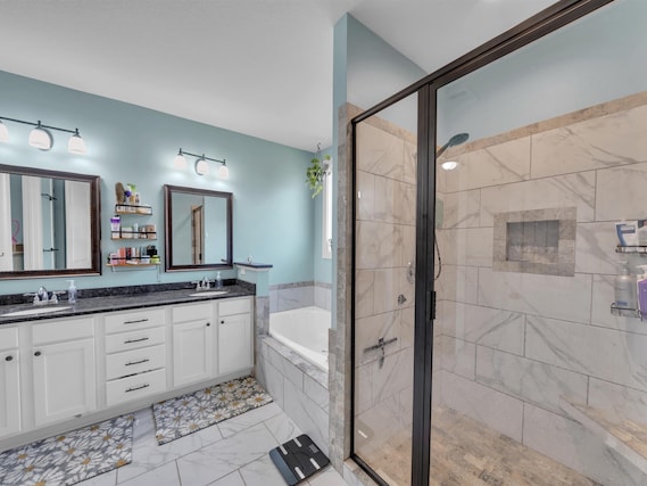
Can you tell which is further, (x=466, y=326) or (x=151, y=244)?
(x=151, y=244)

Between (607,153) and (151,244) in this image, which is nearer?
(607,153)

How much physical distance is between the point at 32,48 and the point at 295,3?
188 centimetres

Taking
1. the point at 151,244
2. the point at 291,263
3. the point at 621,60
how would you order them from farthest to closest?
the point at 291,263, the point at 151,244, the point at 621,60

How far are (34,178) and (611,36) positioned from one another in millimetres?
3994

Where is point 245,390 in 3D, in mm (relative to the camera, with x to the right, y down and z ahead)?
(-759, 1419, 2471)

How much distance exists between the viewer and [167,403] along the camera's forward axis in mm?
2269

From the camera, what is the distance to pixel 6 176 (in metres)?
2.03

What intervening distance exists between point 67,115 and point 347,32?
8.10 feet

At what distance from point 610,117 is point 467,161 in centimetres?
67

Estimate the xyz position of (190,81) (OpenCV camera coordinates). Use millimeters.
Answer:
(-1118, -1347, 2149)

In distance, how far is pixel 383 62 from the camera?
1.77 meters

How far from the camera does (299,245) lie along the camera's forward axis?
3729mm

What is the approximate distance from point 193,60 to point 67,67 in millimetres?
1005

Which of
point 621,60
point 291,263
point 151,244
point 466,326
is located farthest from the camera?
point 291,263

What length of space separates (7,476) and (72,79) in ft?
9.25

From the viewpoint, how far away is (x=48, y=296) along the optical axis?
2151 millimetres

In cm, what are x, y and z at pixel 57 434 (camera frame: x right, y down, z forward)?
(-197, 141, 188)

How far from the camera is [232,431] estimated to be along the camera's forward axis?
1.95 m

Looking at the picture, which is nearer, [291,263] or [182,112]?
[182,112]

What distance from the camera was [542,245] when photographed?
5.41ft

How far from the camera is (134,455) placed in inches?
66.9

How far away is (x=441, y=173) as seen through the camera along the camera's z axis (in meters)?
1.41
